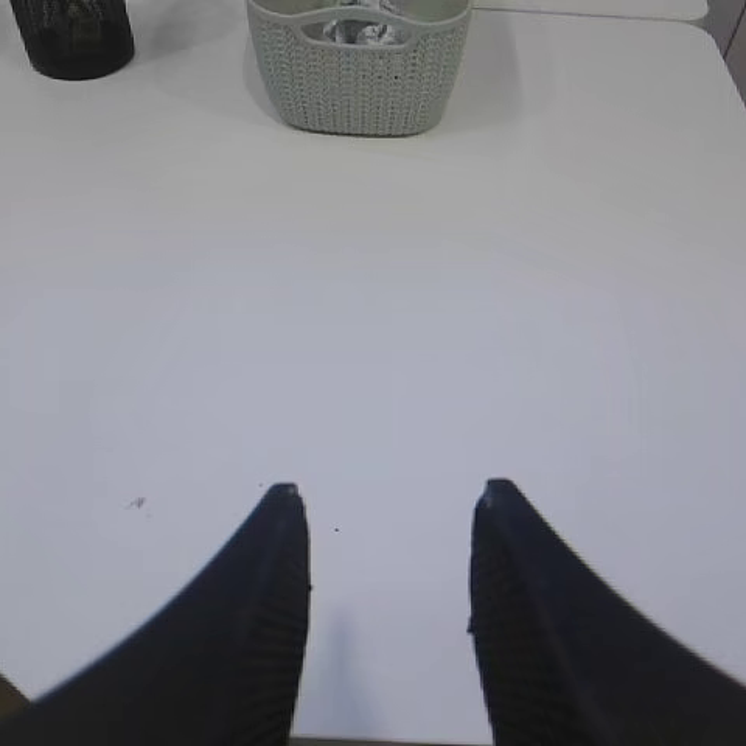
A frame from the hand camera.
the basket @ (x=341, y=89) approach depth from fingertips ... 0.438 meters.
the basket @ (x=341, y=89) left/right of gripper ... Left.
